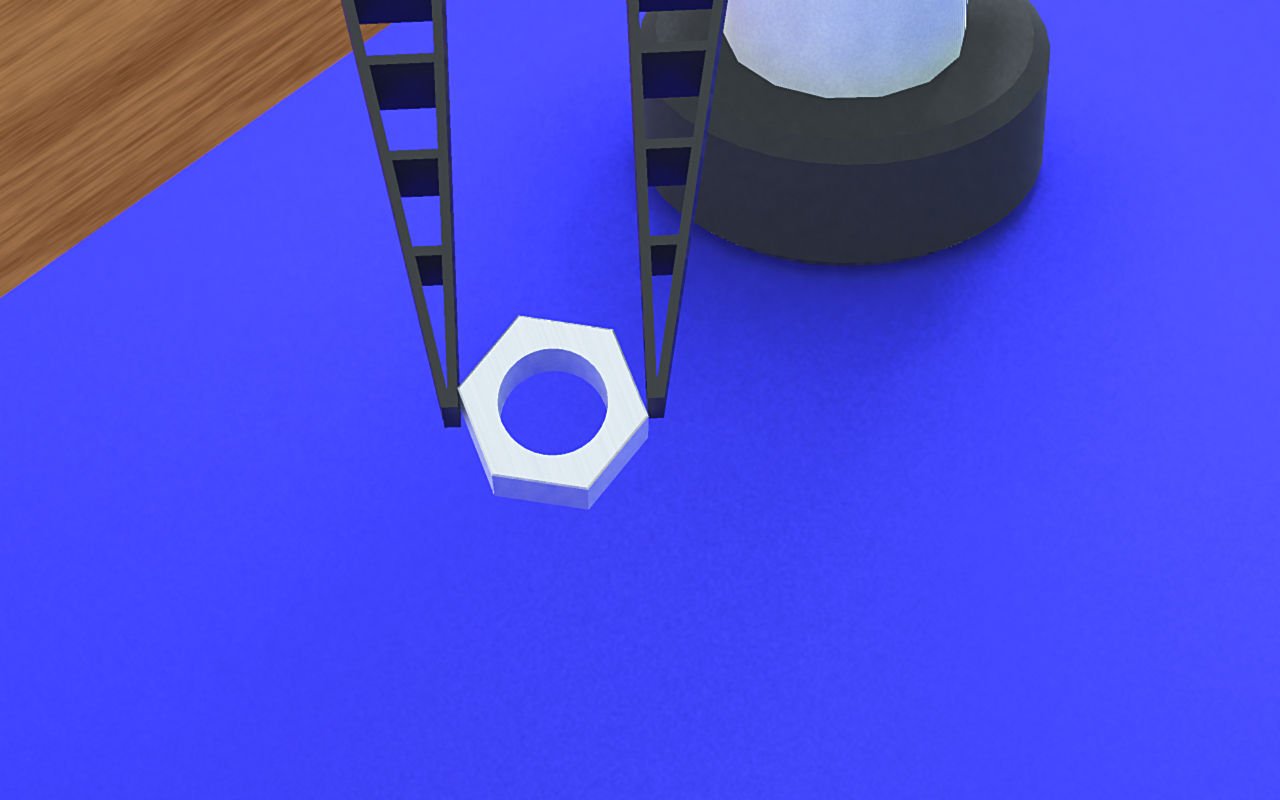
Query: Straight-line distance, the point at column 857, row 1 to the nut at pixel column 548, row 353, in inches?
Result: Approximately 11.8 in.
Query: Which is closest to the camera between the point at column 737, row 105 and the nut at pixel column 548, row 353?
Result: The nut at pixel column 548, row 353.
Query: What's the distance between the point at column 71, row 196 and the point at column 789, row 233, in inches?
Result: Approximately 22.3 in.
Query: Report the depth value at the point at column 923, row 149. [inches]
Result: Approximately 37.7 in.
